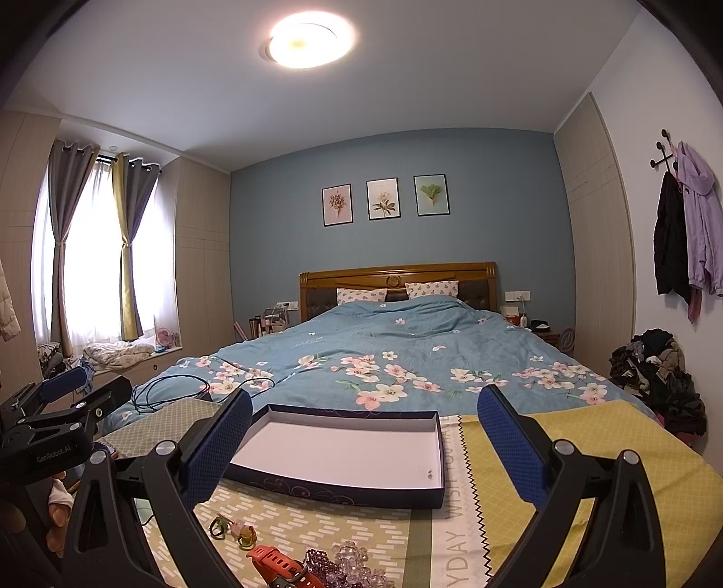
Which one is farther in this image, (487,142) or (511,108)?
(487,142)

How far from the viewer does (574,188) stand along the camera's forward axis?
5.821ft

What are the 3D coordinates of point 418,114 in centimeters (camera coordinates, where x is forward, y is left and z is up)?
(196.0, -49.3, 175.5)

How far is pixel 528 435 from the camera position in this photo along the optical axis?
0.234ft

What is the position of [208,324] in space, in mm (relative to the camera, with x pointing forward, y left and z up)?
(2571, 1597, -111)

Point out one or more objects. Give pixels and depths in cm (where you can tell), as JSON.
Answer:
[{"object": "patterned cloth", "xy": [344, 529], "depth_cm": 21.4}, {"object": "orange watch", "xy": [276, 563]}, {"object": "shallow box", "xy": [344, 452], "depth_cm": 35.7}, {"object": "dark bead bracelet", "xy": [319, 566]}]

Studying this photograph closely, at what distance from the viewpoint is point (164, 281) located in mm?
2163

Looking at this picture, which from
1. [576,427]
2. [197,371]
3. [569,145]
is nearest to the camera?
[576,427]

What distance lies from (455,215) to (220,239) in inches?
96.80

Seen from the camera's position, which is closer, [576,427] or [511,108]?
[576,427]

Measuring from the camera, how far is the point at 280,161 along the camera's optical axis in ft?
8.629

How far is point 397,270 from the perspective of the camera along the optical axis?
238.8 centimetres

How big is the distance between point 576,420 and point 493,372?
561 millimetres

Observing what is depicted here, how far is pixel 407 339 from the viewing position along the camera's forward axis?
1423mm

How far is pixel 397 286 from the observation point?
2.359 metres

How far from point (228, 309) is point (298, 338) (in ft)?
5.768

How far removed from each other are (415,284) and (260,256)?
1.666m

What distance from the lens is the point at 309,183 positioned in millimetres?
2577
